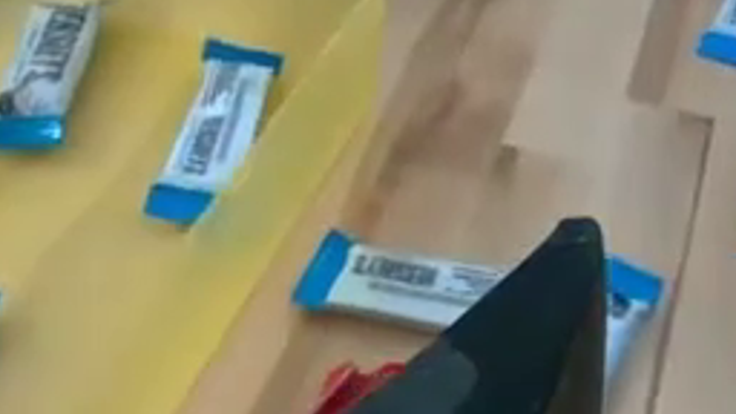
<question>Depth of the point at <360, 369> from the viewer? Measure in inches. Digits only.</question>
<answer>13.4</answer>
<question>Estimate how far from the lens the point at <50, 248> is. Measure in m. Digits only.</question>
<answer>0.391</answer>
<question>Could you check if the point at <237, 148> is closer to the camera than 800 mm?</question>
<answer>Yep.</answer>
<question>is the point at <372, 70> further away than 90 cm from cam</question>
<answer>Nope.</answer>
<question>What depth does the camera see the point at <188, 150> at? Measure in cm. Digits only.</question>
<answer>39.6</answer>
